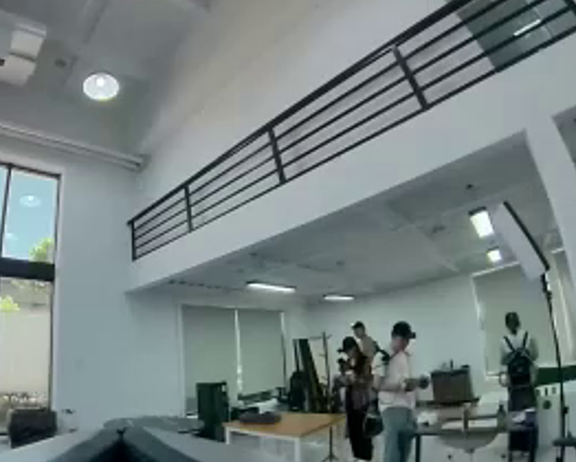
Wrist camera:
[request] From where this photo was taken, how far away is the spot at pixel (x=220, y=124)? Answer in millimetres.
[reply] 4201
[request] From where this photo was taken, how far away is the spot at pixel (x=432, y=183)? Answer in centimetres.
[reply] 326.0
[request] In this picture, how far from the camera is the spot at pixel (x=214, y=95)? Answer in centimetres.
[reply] 435.3
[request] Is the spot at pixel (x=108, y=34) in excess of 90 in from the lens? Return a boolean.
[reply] True
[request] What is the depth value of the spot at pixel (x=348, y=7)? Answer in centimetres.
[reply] 332.8
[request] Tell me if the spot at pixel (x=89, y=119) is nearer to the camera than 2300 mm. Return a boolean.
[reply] False
